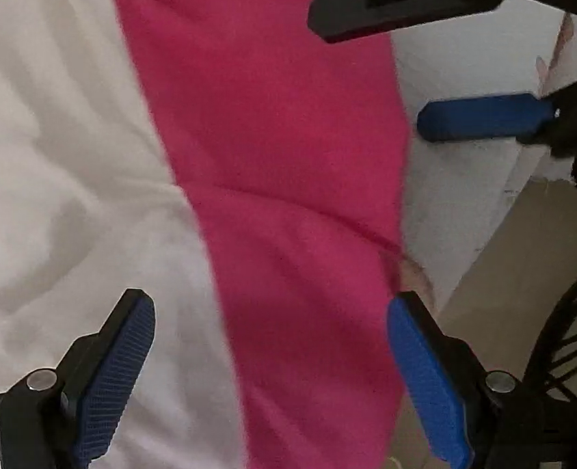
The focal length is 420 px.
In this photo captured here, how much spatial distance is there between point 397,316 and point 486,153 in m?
0.124

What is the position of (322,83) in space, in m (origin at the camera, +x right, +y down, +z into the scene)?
(0.015, -0.066, 0.176)

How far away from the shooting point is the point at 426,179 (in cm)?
19.1

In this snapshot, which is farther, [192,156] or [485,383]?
[192,156]

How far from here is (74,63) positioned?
169mm

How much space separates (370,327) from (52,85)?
0.176 m

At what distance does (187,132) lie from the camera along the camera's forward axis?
0.167 metres

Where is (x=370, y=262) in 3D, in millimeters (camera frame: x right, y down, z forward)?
(31, 11, 157)

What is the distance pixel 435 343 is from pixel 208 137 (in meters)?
0.121

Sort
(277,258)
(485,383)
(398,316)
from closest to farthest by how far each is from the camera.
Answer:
(485,383), (398,316), (277,258)

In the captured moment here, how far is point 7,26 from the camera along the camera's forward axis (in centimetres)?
17.3

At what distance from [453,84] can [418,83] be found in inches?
0.80

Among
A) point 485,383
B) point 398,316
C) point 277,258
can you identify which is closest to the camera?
point 485,383

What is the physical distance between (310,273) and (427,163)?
0.270 ft

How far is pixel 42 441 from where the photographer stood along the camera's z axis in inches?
2.35

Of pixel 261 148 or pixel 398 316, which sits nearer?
pixel 398 316

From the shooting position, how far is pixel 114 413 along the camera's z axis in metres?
0.089

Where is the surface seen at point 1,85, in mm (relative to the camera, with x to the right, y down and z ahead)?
(-142, -69, 162)

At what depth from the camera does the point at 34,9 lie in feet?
0.580

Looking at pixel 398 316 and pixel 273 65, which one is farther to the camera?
pixel 273 65

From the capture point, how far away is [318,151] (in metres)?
0.172

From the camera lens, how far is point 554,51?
213 millimetres

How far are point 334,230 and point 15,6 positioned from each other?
21.6cm
